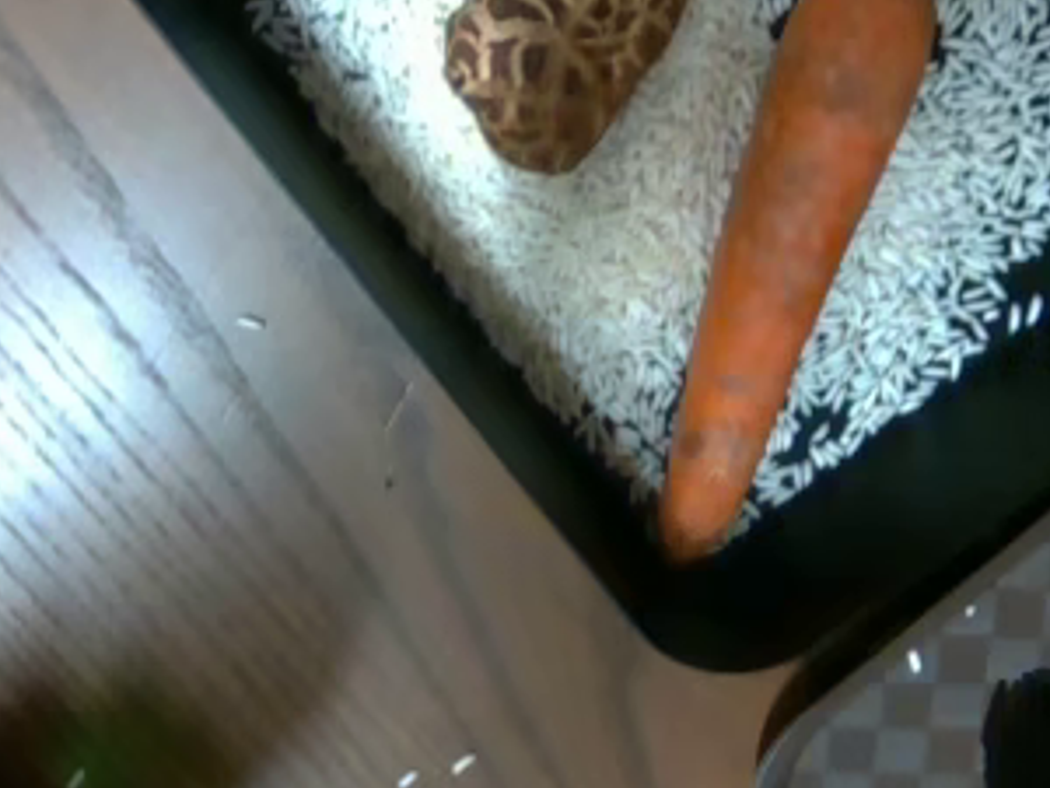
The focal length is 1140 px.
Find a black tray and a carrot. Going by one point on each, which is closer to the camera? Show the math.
Black tray: pixel (873, 544), depth ≈ 26.0 cm
Carrot: pixel (862, 19), depth ≈ 22.0 cm
Compare the depths: 22.0 < 26.0
Closer: carrot
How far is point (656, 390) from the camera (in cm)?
26.3
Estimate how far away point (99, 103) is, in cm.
24.9
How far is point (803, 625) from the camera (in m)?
0.26
